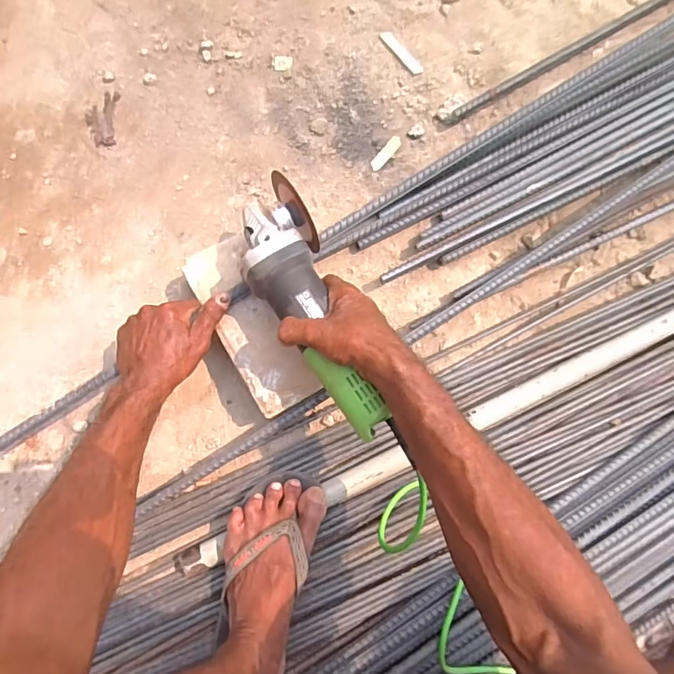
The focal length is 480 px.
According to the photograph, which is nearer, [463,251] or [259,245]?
[259,245]

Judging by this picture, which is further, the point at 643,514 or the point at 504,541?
the point at 643,514

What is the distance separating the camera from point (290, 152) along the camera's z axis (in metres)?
0.661

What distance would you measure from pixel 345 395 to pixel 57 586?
0.263m

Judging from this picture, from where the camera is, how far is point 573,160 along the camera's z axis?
2.146 ft

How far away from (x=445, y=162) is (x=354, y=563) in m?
0.505

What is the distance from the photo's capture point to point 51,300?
620 millimetres

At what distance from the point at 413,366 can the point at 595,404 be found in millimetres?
381

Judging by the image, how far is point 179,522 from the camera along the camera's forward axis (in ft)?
1.966

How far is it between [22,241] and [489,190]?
2.063 feet

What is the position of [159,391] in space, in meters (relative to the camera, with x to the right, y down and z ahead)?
(-0.175, 0.053, 0.470)

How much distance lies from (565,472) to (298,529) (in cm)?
35.5

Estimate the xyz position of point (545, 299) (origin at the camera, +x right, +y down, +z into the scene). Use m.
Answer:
(0.298, -0.053, 0.686)

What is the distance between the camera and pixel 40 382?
605 mm

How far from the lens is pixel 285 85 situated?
65.6 centimetres

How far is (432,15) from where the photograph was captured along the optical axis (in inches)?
25.99

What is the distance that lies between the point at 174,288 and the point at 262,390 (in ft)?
0.645

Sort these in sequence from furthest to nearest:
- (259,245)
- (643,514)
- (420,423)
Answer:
(643,514) > (259,245) > (420,423)

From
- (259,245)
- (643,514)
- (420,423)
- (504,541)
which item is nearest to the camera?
(504,541)

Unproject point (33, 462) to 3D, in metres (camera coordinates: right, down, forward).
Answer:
(-0.376, 0.155, 0.594)

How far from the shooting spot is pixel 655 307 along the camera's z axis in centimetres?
66.4

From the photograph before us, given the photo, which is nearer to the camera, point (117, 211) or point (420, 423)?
point (420, 423)

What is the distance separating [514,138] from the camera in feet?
2.161
